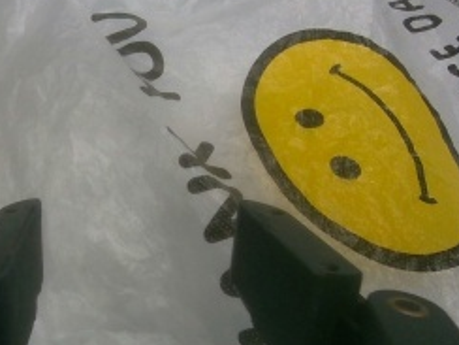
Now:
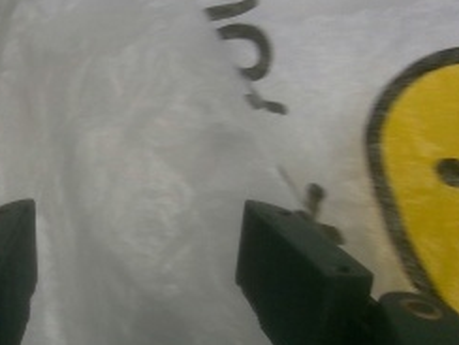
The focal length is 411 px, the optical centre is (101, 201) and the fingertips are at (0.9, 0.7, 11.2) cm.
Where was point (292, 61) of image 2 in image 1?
[179, 61]
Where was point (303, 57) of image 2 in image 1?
[187, 57]
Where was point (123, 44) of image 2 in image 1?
[43, 65]
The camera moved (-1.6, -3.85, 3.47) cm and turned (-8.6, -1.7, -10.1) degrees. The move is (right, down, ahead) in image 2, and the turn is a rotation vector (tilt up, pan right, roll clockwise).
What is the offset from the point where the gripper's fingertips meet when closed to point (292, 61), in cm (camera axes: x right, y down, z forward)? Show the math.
Match in image 1: (179, 61)
Lens distortion: small
With the camera's turn undone = (179, 61) rotated by (8.6, 1.7, 10.1) degrees = (228, 6)
Disparity in x = 228 - 292 = -64 px
Pixels from centre = 228 - 101 = 127 px
Depth = (focal length · move right - pixels from centre · move ahead) / disparity = (411 · (-1.6) - 127 · 3.47) / (-64) = (-657.6 - 440.69) / (-64) = -1098.29 / (-64) = 17.2 cm
Right of the camera = (x - centre x) · depth / focal length = (292 - 101) · 17.2 / 411 = 8.0 cm
Down from the camera = (y - centre y) · depth / focal length = (61 - 201) · 17.2 / 411 = -5.9 cm
Offset = (right, down, depth) - fingertips = (8.0, -5.9, 17.2) - (0.9, 0.7, 11.2) = (7.1, -6.6, 6.0) cm
Between the fingers? no
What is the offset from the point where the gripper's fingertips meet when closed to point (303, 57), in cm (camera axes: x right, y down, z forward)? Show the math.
Match in image 1: (187, 57)
Lens distortion: small
With the camera's turn undone = (187, 57) rotated by (8.6, 1.7, 10.1) degrees = (237, 2)
Disparity in x = 237 - 303 = -66 px
Pixels from centre = 237 - 101 = 136 px
Depth = (focal length · move right - pixels from centre · move ahead) / disparity = (411 · (-1.6) - 136 · 3.47) / (-66) = (-657.6 - 471.92) / (-66) = -1129.52 / (-66) = 17.1 cm
Right of the camera = (x - centre x) · depth / focal length = (303 - 101) · 17.1 / 411 = 8.4 cm
Down from the camera = (y - centre y) · depth / focal length = (57 - 201) · 17.1 / 411 = -6.0 cm
Offset = (right, down, depth) - fingertips = (8.4, -6.0, 17.1) - (0.9, 0.7, 11.2) = (7.5, -6.7, 5.9) cm
Between the fingers? no
